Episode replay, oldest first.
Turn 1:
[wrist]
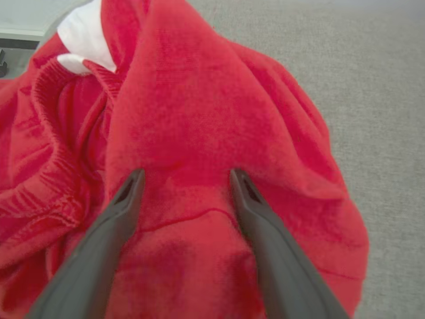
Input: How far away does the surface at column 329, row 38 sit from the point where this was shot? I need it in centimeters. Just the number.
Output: 11.7
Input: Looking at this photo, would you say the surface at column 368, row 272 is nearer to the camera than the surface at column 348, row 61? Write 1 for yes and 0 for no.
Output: 1
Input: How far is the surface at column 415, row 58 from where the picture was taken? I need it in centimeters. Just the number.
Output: 11.2
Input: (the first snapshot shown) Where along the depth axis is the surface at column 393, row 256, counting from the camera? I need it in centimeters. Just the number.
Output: 8.8
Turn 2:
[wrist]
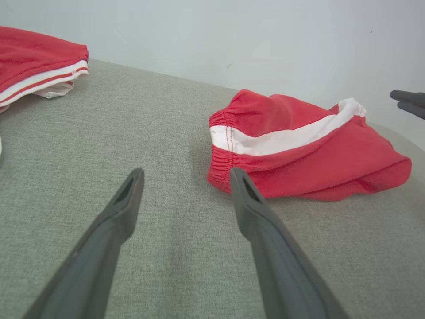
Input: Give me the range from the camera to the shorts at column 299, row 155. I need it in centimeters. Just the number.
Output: 20.0
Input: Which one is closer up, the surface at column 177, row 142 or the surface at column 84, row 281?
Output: surface at column 84, row 281
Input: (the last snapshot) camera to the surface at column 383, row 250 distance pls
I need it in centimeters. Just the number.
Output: 21.2
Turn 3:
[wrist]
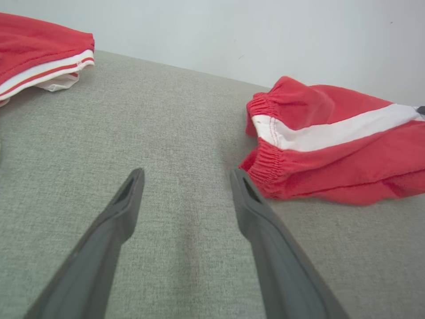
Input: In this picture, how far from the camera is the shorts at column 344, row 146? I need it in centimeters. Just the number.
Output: 19.4
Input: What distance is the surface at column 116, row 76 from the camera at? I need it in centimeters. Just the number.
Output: 26.0
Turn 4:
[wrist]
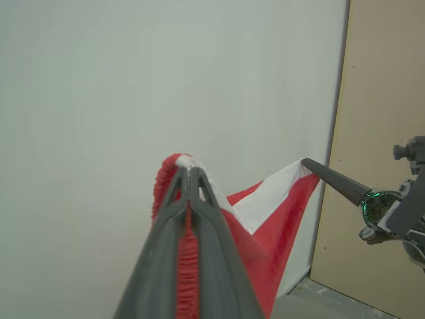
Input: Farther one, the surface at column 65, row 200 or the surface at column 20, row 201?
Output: surface at column 65, row 200
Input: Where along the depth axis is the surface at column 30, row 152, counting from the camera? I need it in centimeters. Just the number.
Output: 24.9
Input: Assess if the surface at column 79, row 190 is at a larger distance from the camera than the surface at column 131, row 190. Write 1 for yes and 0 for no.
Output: 0
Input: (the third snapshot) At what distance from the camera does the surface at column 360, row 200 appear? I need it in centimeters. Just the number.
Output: 20.8
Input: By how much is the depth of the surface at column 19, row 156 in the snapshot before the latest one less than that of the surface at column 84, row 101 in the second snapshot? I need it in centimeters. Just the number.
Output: 9.4
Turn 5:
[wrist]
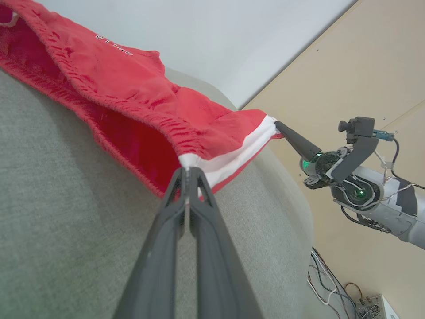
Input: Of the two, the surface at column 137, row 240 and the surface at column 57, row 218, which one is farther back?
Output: surface at column 137, row 240
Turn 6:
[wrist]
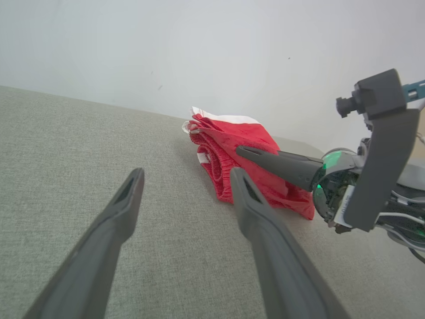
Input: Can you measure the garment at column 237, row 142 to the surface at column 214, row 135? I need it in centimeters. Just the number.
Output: 2.9
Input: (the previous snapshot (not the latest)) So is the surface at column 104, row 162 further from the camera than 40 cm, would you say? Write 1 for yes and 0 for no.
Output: 0
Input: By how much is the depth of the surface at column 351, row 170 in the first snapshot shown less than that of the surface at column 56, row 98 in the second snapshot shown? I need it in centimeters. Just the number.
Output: 12.0
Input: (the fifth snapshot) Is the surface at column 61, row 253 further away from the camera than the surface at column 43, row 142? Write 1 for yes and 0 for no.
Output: 0
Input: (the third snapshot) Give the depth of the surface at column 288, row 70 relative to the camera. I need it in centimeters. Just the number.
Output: 64.8
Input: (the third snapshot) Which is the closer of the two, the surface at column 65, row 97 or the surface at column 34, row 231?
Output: surface at column 34, row 231
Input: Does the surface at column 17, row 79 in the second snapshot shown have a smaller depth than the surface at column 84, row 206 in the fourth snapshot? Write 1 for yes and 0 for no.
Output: 1
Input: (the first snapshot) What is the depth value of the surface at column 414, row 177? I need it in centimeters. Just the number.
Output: 9.6
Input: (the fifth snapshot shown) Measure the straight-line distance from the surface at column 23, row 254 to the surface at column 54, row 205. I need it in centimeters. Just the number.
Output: 2.8
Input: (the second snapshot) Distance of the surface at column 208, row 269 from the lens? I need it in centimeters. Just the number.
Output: 14.3
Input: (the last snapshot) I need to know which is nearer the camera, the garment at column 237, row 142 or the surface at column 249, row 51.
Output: garment at column 237, row 142
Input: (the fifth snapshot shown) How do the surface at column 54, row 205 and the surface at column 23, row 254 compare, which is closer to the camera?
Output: surface at column 23, row 254
